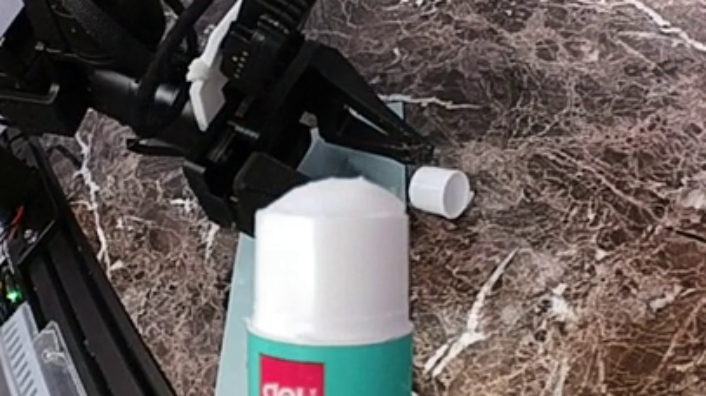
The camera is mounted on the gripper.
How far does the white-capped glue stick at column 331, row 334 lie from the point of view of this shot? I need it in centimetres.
Around 7.1 centimetres.
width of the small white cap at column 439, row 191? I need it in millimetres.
Around 23 millimetres.
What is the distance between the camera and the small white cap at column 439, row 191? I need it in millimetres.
Around 289 millimetres.
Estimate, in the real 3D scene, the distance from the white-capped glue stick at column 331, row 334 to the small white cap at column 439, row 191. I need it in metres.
Around 0.226 metres.
